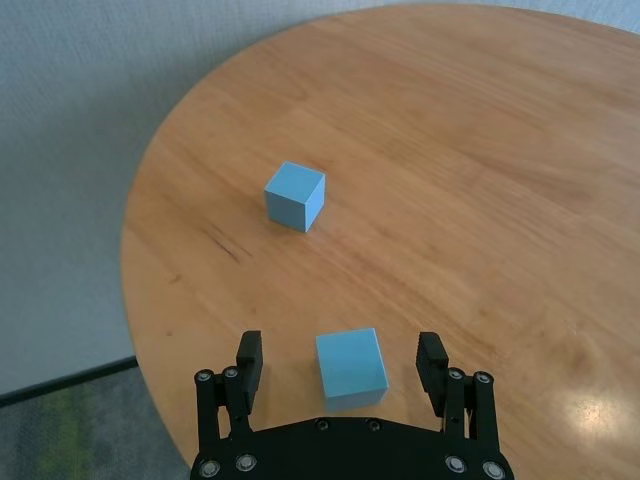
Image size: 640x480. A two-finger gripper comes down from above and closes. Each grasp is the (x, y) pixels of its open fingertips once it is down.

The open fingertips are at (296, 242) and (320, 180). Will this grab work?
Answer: Yes

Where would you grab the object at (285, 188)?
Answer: [[252, 202], [328, 230]]

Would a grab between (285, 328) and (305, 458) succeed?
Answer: No

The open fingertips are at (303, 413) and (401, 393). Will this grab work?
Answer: Yes

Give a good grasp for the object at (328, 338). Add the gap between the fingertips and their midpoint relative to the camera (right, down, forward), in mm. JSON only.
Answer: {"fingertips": [[297, 383], [396, 370]], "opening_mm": 52, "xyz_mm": [17, 69, 204]}

